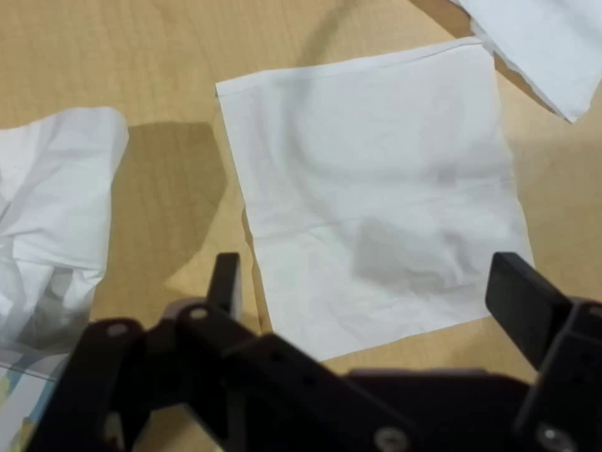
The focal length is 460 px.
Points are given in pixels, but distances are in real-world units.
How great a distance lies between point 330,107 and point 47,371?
0.240 metres

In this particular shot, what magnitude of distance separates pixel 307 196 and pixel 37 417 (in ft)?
0.676

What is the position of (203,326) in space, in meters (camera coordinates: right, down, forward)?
(-0.024, 0.024, 0.110)

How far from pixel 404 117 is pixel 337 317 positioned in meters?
0.153

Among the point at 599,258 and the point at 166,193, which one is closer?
the point at 166,193

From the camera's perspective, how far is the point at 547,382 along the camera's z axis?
8.6 cm

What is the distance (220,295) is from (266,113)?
0.217 metres

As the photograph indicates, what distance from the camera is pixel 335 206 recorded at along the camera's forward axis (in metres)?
0.330

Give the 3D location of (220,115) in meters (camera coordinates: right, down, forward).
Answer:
(-0.056, -0.076, 0.316)

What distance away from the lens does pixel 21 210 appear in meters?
0.213

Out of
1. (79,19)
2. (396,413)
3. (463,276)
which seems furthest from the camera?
(463,276)

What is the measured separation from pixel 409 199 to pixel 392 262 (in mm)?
48

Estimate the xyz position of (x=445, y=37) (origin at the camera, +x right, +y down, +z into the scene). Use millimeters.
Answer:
(107, -140, 347)

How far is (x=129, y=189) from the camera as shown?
304 mm

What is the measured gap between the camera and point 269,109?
12.69 inches

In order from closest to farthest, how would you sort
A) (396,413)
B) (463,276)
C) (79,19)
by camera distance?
(396,413) → (79,19) → (463,276)

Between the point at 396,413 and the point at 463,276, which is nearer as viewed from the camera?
the point at 396,413

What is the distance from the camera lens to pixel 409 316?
339mm

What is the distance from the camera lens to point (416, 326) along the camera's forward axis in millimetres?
340

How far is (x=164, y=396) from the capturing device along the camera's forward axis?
11.2 cm

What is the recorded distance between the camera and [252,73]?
0.320 m

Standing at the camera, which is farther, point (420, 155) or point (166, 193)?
point (420, 155)

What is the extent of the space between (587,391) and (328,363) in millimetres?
254
